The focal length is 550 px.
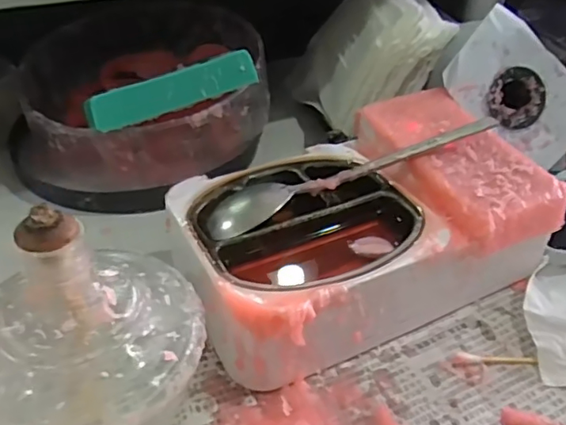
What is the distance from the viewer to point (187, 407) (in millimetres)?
243

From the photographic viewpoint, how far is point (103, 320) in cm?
19.5

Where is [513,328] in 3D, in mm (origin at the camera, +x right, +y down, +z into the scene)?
(121, 61, 289)

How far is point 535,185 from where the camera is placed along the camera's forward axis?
286 millimetres

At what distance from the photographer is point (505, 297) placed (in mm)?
307

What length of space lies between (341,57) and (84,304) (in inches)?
12.33

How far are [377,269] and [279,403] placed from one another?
74 mm

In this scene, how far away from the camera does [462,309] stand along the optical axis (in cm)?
29.9

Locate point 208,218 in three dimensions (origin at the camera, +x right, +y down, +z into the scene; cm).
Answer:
(-3.8, 0.3, 28.3)

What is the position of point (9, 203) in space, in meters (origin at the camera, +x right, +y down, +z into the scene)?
(-0.184, -0.006, 0.370)

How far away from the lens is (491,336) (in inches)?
11.23

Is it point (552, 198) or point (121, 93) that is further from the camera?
point (121, 93)

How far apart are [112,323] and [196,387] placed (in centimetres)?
7.2

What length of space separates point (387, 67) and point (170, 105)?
160 millimetres

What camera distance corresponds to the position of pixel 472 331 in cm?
28.6

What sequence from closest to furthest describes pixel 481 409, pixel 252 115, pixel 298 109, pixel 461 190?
pixel 481 409
pixel 461 190
pixel 252 115
pixel 298 109

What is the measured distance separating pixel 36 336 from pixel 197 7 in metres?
0.371

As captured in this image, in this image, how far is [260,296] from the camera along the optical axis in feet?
0.747

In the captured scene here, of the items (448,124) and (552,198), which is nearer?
(552,198)

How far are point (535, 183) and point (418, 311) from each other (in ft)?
0.300

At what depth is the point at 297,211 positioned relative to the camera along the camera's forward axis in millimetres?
308

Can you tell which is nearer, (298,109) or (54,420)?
(54,420)

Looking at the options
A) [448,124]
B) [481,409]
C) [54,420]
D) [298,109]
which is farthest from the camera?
[298,109]
